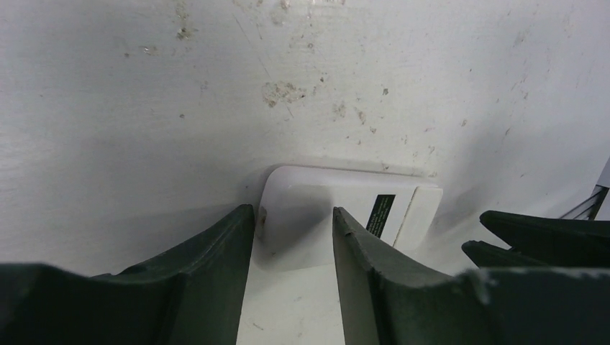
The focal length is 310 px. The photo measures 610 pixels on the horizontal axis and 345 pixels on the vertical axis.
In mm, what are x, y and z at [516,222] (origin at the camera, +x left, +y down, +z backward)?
(-156, 34, -227)

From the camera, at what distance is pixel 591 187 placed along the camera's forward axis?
1.766ft

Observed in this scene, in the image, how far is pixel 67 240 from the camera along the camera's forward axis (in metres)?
0.112

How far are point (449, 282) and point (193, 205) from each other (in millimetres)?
118

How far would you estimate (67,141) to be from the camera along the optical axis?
0.332 feet

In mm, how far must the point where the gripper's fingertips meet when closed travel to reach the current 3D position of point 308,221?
12

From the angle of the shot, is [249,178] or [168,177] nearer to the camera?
[168,177]

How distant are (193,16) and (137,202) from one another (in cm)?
7.3

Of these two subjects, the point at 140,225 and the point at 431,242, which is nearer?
the point at 140,225

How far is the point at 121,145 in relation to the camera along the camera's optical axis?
4.35 inches

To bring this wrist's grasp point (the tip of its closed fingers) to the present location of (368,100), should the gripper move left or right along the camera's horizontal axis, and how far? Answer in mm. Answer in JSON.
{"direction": "right", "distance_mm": 41}

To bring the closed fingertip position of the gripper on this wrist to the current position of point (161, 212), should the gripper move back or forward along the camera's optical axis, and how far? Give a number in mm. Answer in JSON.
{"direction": "back", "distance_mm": 21}

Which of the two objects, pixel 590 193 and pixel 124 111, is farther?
pixel 590 193

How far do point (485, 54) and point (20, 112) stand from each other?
0.827 feet

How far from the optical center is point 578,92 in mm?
336

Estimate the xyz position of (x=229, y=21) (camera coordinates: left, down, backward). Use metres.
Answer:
(0.028, -0.057, -0.115)

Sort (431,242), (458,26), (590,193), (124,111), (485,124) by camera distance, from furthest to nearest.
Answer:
(590,193) > (431,242) > (485,124) > (458,26) > (124,111)

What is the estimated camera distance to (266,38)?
0.410 ft

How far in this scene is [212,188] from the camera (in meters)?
0.137

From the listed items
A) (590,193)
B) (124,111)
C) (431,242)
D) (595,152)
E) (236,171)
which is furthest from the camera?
(590,193)

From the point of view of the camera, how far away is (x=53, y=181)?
103 mm

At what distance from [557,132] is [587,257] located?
0.655ft

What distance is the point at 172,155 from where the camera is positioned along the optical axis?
0.122 metres

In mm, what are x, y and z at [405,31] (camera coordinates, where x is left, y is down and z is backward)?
(-54, -77, -165)

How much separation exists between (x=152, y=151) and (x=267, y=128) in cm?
4.9

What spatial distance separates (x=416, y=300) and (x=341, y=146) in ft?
0.428

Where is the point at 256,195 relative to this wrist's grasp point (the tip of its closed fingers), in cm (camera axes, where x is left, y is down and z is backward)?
(1.8, -0.7, -0.2)
